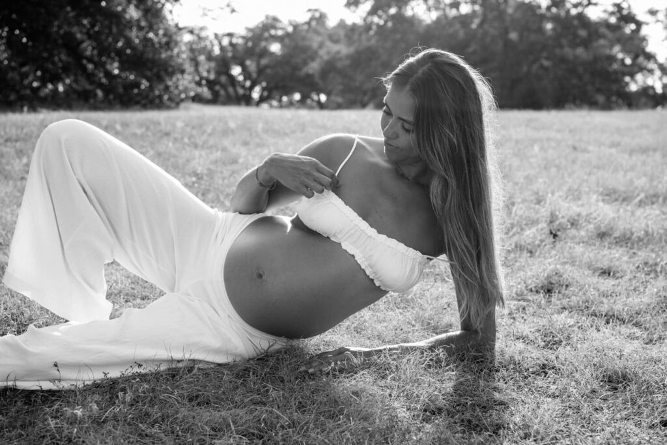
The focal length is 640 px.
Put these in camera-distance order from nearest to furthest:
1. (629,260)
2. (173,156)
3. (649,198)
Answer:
(629,260)
(649,198)
(173,156)

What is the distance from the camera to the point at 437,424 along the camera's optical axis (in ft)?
8.93

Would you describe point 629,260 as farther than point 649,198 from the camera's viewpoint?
No

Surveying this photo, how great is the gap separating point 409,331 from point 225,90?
43107 mm

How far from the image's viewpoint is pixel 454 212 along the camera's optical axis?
295 cm

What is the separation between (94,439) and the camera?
2.42m

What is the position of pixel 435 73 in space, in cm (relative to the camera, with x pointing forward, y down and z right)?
(291, -67, 46)

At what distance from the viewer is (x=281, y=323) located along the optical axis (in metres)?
3.01

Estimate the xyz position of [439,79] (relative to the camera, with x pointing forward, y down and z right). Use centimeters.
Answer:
(290, -64, 48)

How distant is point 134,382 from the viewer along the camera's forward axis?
2.80 m

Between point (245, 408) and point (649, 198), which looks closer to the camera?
point (245, 408)

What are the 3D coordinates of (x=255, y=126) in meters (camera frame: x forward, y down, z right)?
(9.71, -1.45, -1.18)

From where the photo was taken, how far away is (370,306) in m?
3.94

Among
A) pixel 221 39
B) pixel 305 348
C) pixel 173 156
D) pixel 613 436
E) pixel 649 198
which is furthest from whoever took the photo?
pixel 221 39

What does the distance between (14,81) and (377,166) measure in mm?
11927

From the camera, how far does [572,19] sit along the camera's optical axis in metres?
28.5

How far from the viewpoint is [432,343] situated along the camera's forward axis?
10.7 ft

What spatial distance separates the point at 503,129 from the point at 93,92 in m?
8.84

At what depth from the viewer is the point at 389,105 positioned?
2.99 meters

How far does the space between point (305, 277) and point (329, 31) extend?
3897 centimetres

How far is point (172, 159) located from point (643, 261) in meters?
4.96

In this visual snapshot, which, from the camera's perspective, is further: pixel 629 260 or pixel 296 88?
pixel 296 88

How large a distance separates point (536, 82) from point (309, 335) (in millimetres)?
27680
